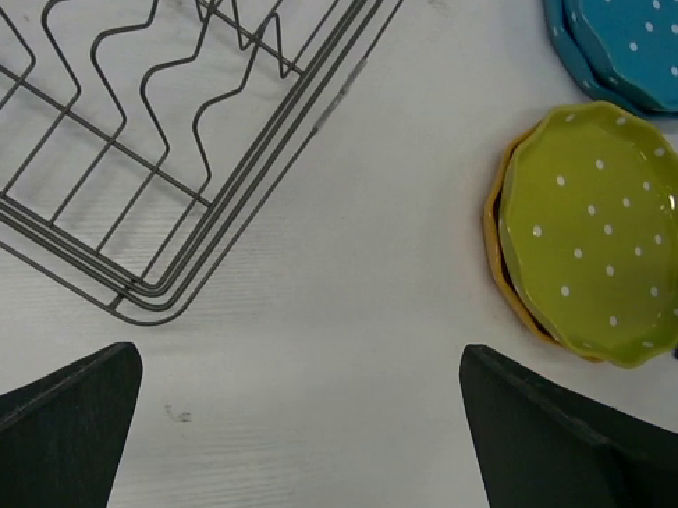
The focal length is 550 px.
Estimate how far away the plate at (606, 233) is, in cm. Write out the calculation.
Actual span ~ 19.6 cm
Edge pixels: (561, 107), (645, 359)
Apparent span = sqrt((645 - 561)**2 + (359 - 107)**2) = 266 px
Depth = focal length * actual span / apparent span = 550 * 19.6 / 266 = 40.5 cm
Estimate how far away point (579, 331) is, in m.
0.39
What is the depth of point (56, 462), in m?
0.10
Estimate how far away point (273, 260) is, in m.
0.36
